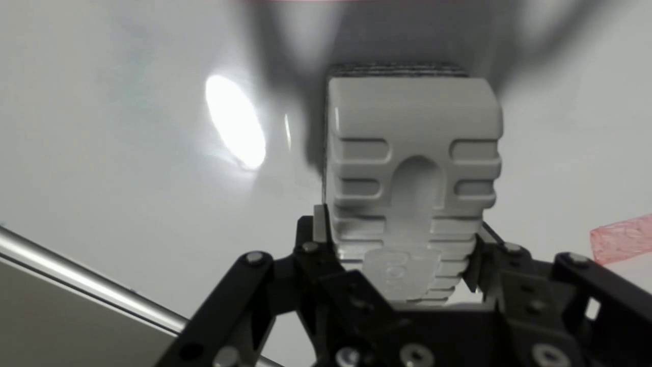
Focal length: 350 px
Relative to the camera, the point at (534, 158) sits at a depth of 18 cm.
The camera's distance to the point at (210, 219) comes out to 18 cm.
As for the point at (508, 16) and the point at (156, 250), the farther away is the point at (156, 250).
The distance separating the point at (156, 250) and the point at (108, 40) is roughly 12 cm.
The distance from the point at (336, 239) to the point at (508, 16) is 11 cm.
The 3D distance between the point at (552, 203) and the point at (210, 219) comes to 20 cm.
